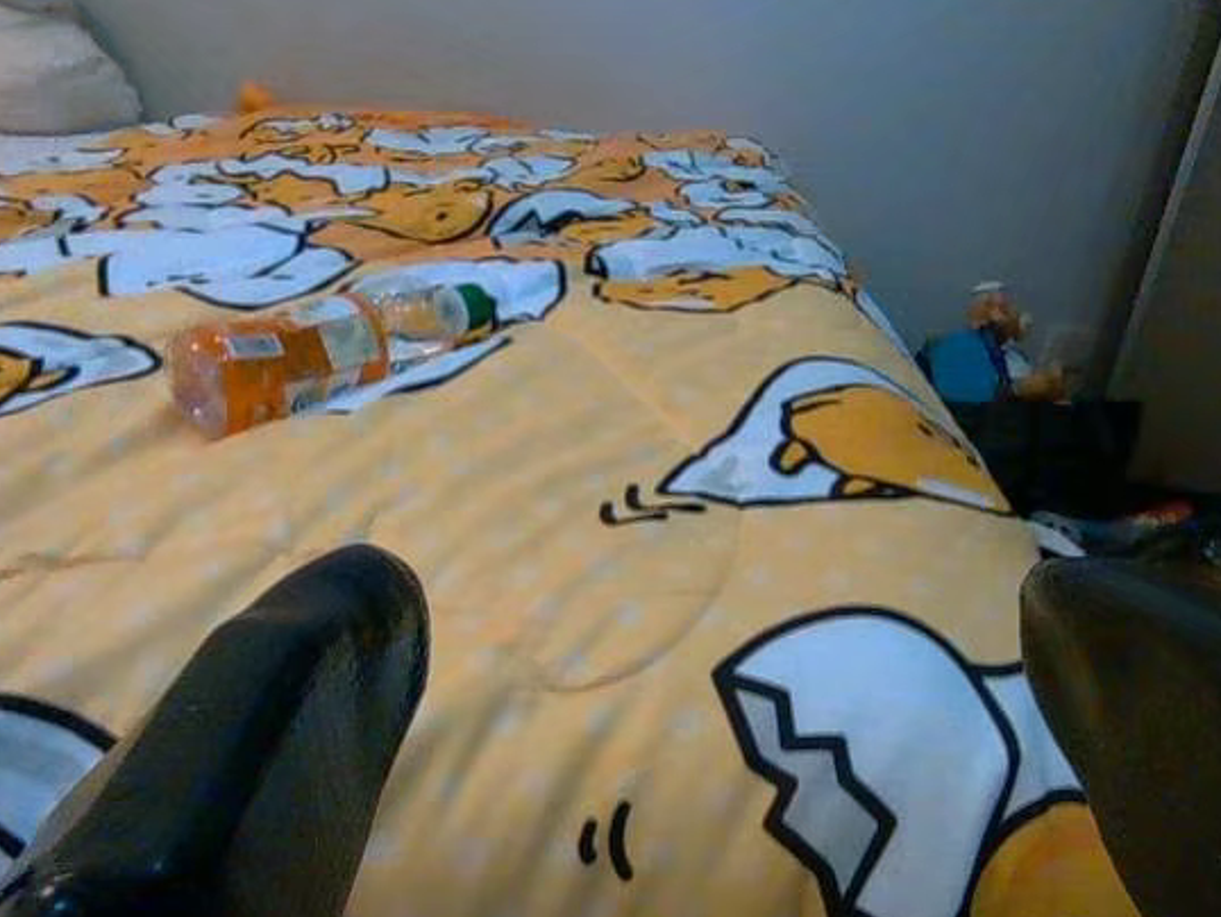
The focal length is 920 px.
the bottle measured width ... 4.6 centimeters
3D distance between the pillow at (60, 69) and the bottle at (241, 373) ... 109.7 centimeters
